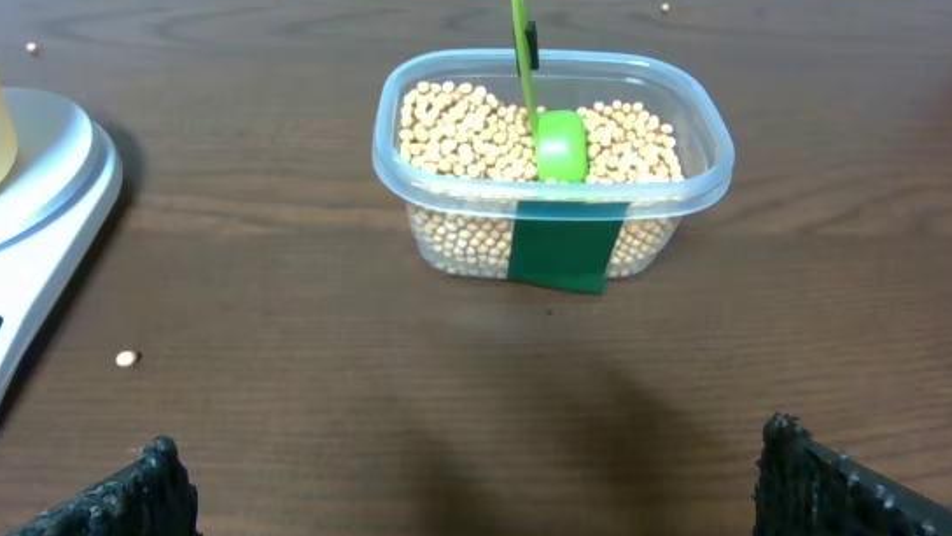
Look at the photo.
My fingers reach the green scoop located at (559, 146) once I move 4.6 cm to the right, 2.0 cm up and 21.2 cm forward.
